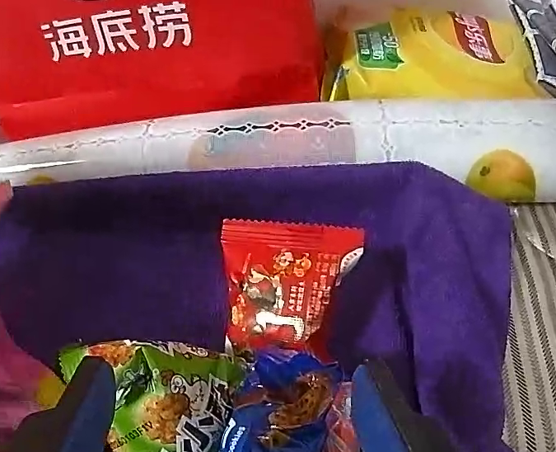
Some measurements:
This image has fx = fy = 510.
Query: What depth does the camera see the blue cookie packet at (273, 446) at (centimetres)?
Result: about 13.1 cm
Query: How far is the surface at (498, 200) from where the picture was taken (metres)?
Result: about 0.244 m
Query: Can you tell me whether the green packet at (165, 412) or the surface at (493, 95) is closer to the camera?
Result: the green packet at (165, 412)
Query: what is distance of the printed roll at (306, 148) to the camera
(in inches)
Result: about 9.6 in
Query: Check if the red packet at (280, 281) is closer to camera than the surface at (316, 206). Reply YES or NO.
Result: YES
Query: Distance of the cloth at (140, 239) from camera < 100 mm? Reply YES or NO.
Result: NO
